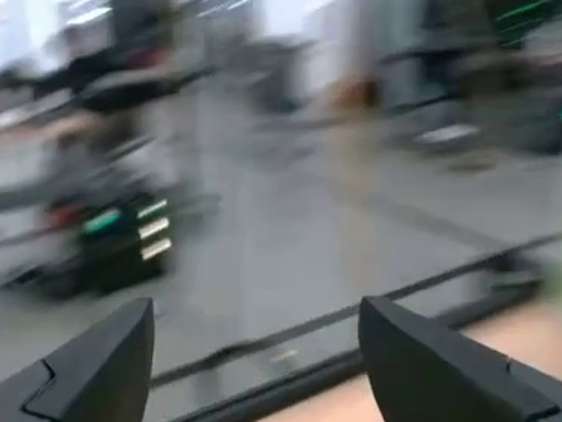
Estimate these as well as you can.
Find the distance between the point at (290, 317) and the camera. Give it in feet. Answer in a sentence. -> I'd estimate 7.4 ft.
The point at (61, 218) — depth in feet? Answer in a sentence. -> I'd say 8.0 ft.
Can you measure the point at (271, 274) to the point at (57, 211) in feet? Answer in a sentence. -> They're about 3.9 ft apart.
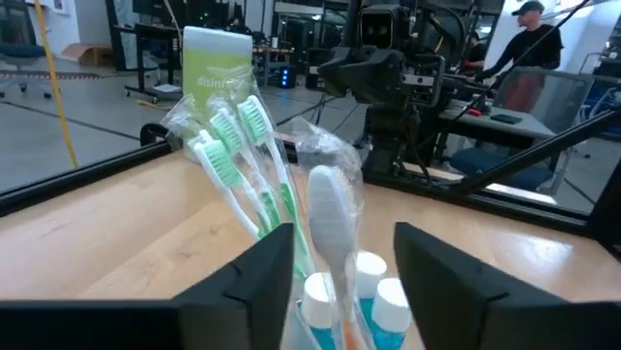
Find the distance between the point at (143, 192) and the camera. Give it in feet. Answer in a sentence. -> I'd estimate 1.4 ft.
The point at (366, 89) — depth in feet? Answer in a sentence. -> I'd say 1.2 ft.
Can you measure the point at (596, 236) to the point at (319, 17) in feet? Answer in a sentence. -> They're about 16.9 ft apart.
